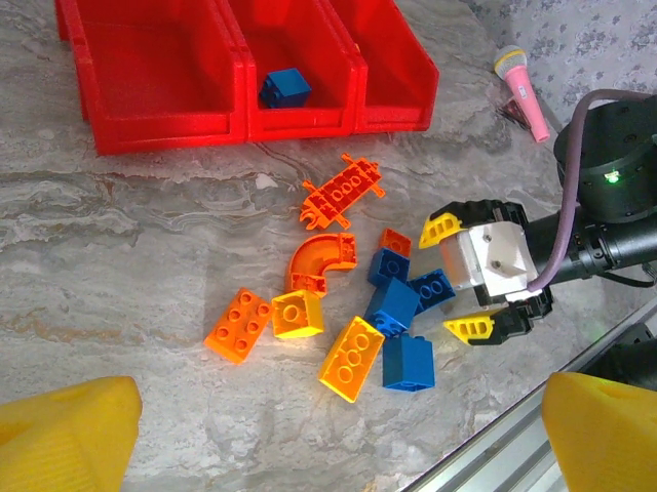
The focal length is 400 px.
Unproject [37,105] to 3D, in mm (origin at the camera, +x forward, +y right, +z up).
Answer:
(325, -242, 116)

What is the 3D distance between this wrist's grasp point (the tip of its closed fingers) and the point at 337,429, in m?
0.25

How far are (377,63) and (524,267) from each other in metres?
0.35

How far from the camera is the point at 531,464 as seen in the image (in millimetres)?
380

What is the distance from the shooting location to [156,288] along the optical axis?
0.992 feet

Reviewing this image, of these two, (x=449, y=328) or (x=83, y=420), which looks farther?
(x=449, y=328)

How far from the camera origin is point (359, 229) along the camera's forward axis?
0.41m

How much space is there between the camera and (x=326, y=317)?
354mm

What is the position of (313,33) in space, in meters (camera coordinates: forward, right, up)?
(0.431, -0.021, 0.230)

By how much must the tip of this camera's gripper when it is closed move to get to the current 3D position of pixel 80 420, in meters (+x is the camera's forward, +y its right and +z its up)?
(-0.019, -0.048, 0.003)

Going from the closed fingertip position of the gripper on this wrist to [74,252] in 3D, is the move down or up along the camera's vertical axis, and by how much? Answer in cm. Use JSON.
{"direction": "up", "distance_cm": 3.1}

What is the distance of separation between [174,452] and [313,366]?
0.384ft

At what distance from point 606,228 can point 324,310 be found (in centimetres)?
22.8

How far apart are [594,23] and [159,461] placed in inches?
35.35

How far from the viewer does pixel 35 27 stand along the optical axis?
35.5cm

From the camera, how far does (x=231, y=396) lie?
0.957ft

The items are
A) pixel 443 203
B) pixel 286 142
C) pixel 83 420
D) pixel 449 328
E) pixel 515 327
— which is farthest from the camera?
pixel 443 203

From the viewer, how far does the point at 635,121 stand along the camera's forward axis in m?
0.24

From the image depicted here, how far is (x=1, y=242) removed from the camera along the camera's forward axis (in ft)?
0.89

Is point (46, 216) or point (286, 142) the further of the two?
point (286, 142)

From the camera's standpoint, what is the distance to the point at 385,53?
1.683 feet

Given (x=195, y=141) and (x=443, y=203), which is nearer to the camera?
(x=195, y=141)

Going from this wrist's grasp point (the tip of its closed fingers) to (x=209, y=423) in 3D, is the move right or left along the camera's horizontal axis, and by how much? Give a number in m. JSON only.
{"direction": "left", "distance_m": 0.087}

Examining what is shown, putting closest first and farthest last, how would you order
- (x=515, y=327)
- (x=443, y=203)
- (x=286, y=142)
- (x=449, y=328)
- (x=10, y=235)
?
(x=10, y=235) → (x=515, y=327) → (x=449, y=328) → (x=286, y=142) → (x=443, y=203)

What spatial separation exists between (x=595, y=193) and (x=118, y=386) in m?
0.29

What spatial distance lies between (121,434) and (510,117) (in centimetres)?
70.9

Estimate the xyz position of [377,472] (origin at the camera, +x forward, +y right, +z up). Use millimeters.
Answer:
(313, 34, -177)
